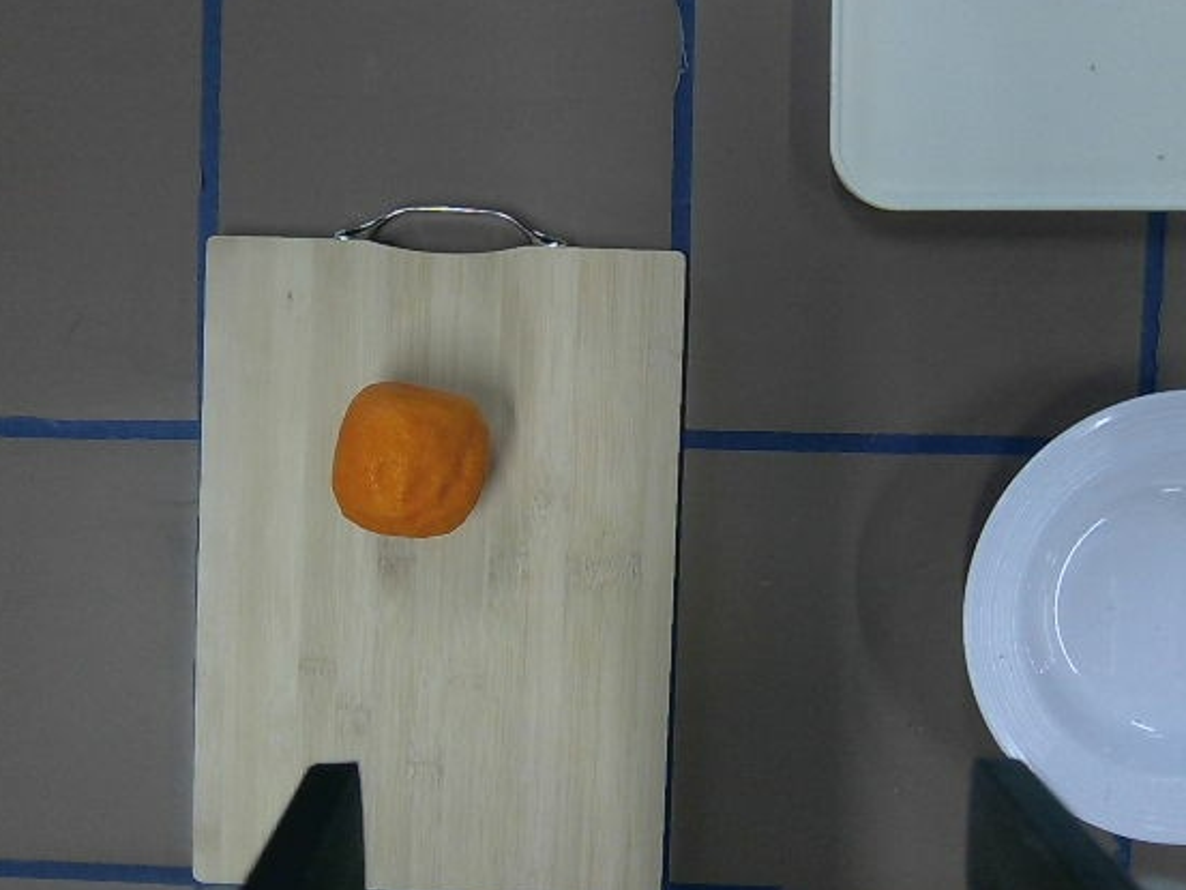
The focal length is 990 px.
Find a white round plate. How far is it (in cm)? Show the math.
Position in the image: (1109, 601)
Edge pixels: (1109, 408), (1109, 831)
Apparent size = 831 - 408 = 423 px
True size ≈ 20.9 cm
Distance = focal length · true size / apparent size = 990 · 20.9 / 423 = 48.9 cm
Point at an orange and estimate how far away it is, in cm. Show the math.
Position in the image: (412, 447)
Edge pixels: (338, 447), (485, 476)
Apparent size = √((485 - 338)² + (476 - 447)²) = 150 px
True size ≈ 6.8 cm
Distance = focal length · true size / apparent size = 990 · 6.8 / 150 = 44.9 cm
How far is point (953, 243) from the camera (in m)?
0.510
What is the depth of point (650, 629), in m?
0.513
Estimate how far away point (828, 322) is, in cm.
51.3
